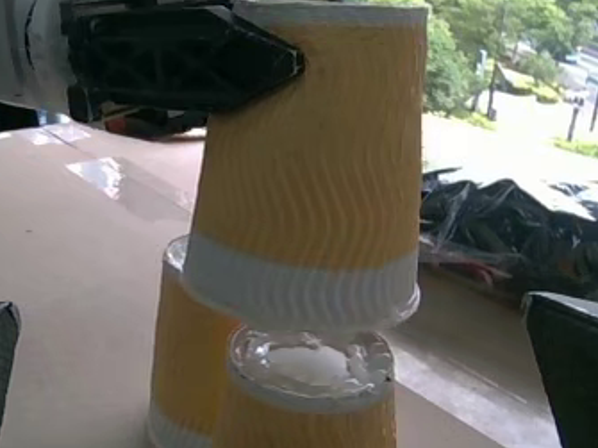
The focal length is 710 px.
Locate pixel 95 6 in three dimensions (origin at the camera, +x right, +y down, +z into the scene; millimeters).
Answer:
(-64, -68, 217)

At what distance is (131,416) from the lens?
1.026 feet

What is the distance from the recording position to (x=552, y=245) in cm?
40.5

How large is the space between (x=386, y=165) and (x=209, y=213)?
0.052 meters

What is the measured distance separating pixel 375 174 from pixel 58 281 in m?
0.287

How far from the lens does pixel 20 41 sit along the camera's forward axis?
0.891 feet

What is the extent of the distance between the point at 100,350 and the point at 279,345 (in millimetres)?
172

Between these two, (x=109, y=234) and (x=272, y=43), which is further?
(x=109, y=234)

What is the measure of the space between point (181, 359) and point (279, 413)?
0.079 meters

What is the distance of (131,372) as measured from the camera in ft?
1.123

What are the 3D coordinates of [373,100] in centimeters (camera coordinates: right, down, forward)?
(1.9, -3.2, 18.8)

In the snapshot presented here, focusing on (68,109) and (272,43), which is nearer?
(272,43)

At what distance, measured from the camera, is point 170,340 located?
27.4cm

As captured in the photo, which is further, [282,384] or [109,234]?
[109,234]

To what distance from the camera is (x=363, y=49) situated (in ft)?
0.602

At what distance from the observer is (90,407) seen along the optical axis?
1.035 feet

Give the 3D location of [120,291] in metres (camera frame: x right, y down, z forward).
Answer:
(-0.107, 0.040, 0.414)

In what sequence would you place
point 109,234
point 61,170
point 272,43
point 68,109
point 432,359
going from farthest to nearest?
point 61,170 → point 109,234 → point 432,359 → point 68,109 → point 272,43

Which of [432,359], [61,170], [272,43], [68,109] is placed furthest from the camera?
[61,170]

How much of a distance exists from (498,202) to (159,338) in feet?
0.770

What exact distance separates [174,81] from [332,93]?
0.147 ft

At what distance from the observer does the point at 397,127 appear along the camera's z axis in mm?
194

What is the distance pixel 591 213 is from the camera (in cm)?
39.9
